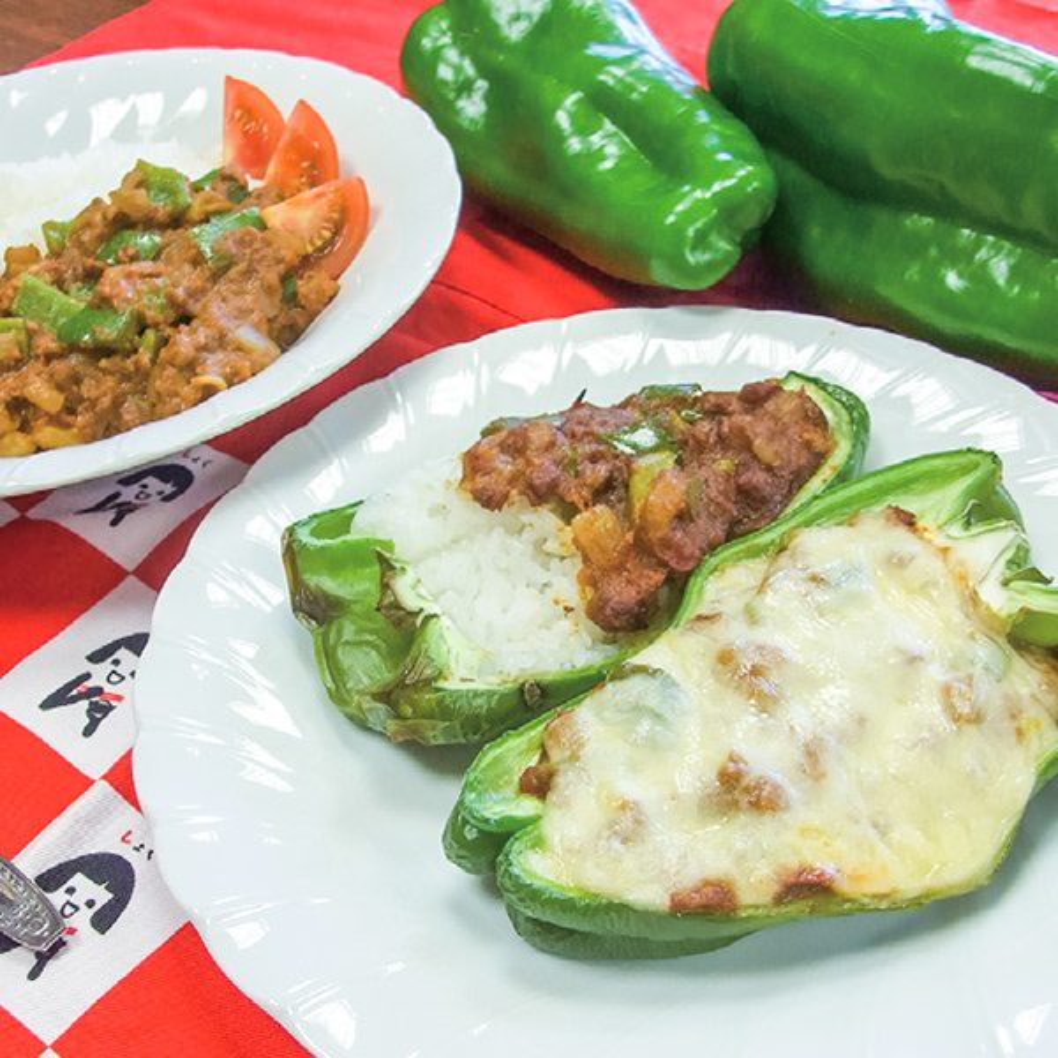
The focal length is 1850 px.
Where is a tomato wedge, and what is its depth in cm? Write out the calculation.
Position in the image: (327, 221)
Edges: (261, 217), (367, 223)
Apparent span = sqrt((367 - 261)^2 + (223 - 217)^2) = 106 px
Physical span: about 3.2 cm
Distance = focal length * physical span / apparent span = 1850 * 3.2 / 106 = 55.8 cm
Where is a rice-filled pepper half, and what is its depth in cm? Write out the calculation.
Position in the image: (547, 549)
Edges: (320, 660), (859, 401)
Apparent span = sqrt((859 - 320)^2 + (660 - 401)^2) = 598 px
Physical span: about 14.4 cm
Distance = focal length * physical span / apparent span = 1850 * 14.4 / 598 = 44.5 cm
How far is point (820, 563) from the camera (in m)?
0.400
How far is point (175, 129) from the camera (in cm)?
63.3
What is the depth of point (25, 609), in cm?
48.9
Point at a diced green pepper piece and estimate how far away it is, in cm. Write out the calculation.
Position in the image: (101, 328)
Edges: (57, 328), (138, 328)
Apparent span = 138 - 57 = 81 px
Physical span: about 2.3 cm
Distance = focal length * physical span / apparent span = 1850 * 2.3 / 81 = 52.5 cm
